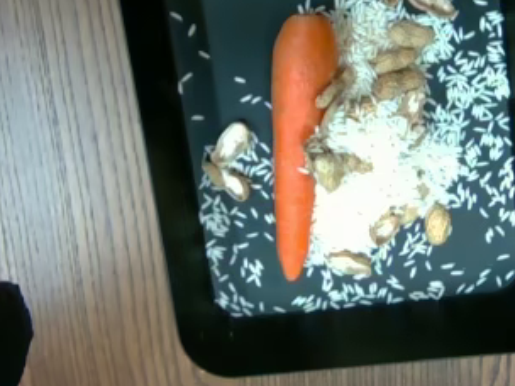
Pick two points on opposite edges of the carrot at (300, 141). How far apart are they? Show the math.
Real size ≈ 13.7 cm
Edges: (293, 280), (307, 16)
Size in the image = sqrt((307 - 293)^2 + (280 - 16)^2) = 264 px
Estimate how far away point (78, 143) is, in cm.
29.7
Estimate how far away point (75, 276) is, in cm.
31.0
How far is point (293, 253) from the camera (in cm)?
28.5
